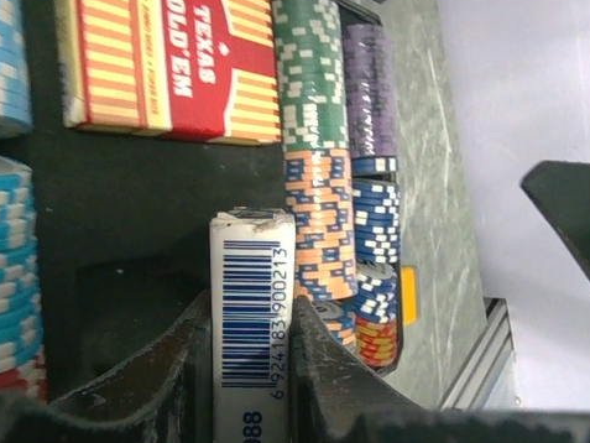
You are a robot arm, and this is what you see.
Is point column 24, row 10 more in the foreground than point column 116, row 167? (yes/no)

Yes.

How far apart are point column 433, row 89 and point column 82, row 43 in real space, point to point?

Approximately 40.7 centimeters.

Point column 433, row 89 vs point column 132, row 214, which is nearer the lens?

Point column 132, row 214.

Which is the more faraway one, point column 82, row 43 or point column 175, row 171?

Point column 175, row 171.

